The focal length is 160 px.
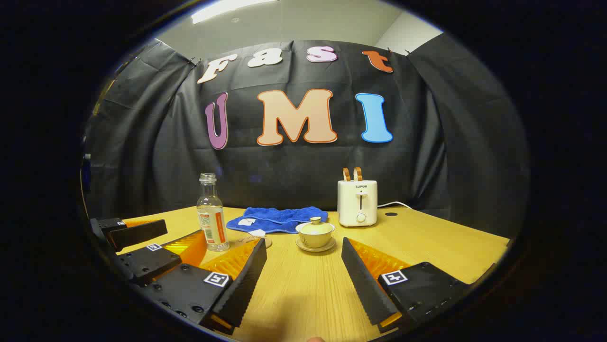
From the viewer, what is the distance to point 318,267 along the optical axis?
24.2 cm

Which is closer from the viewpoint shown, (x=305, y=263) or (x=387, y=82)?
(x=305, y=263)

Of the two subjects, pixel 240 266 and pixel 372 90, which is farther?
pixel 372 90

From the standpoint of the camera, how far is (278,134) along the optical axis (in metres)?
0.65

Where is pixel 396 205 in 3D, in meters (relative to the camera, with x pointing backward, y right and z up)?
(-0.674, 0.481, -0.178)

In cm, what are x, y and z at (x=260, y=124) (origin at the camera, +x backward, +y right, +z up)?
(-65.6, -21.2, 27.3)

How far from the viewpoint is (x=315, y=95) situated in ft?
2.09

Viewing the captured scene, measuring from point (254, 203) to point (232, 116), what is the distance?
527mm

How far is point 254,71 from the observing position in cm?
64.9

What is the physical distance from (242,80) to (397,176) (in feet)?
3.37

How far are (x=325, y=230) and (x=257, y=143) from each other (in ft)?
1.78

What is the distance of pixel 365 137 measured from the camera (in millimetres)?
647

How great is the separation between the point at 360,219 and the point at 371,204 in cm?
6.7

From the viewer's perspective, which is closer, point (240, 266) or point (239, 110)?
point (240, 266)

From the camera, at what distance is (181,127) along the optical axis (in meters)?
0.69

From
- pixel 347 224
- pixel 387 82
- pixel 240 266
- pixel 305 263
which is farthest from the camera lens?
pixel 387 82

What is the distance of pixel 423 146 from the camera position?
0.60 meters

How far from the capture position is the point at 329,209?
71.3 cm

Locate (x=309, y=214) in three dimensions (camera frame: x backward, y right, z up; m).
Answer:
(-0.501, 0.018, -0.154)

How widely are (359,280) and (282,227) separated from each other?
39.7 cm

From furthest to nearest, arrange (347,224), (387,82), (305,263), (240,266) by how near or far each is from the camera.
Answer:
(387,82) → (347,224) → (305,263) → (240,266)

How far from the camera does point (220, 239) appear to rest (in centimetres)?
27.6

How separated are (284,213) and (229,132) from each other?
0.52 metres
